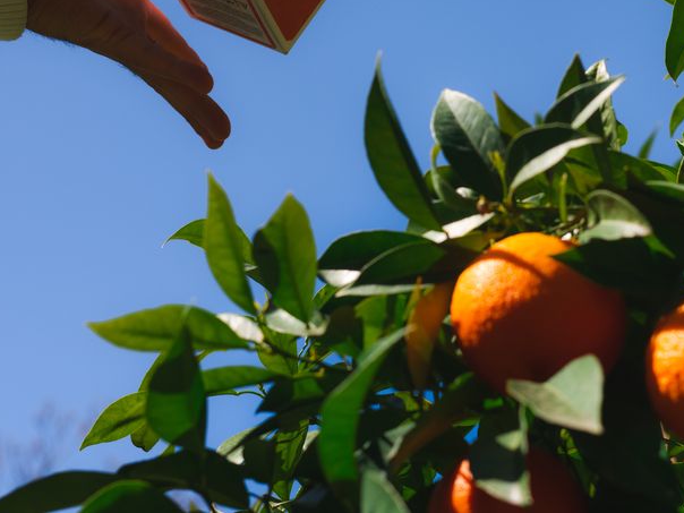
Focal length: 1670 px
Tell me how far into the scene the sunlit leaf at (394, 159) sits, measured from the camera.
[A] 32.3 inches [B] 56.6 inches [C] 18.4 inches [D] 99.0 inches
A
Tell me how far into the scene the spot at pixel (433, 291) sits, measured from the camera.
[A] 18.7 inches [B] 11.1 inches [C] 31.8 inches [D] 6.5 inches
C
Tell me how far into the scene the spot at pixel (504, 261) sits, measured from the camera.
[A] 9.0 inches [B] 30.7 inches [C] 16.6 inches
B
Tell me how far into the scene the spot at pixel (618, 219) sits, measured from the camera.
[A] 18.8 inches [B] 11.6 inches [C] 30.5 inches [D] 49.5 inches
C
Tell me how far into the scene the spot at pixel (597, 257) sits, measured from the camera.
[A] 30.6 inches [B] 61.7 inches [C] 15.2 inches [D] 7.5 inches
A
